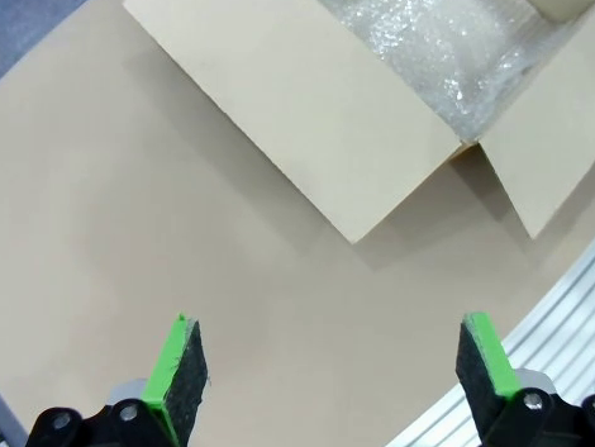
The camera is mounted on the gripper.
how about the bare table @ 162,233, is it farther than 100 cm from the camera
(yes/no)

no

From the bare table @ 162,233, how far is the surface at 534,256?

roughly 38.9 cm

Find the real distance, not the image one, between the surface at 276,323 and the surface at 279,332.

roughly 0.9 cm

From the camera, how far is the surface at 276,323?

roughly 44.0 cm

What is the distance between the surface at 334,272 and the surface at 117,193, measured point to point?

roughly 23.5 cm

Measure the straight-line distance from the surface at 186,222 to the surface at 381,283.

roughly 20.1 cm

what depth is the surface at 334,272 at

roughly 44.4 cm

